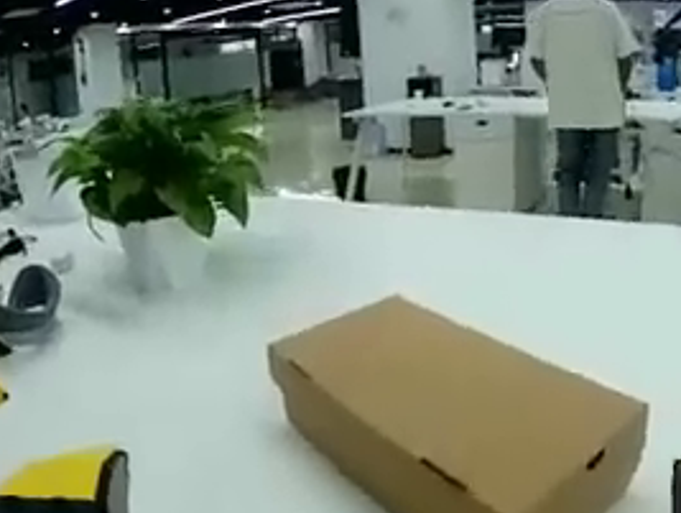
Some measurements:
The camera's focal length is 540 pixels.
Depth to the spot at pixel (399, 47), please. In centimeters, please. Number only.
558.8
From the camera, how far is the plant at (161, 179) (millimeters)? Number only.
781
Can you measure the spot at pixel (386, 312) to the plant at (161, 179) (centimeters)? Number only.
43.8
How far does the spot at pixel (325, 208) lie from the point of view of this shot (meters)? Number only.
1.285
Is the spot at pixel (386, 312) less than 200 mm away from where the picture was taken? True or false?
False.
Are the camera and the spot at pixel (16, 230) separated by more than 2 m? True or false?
False.
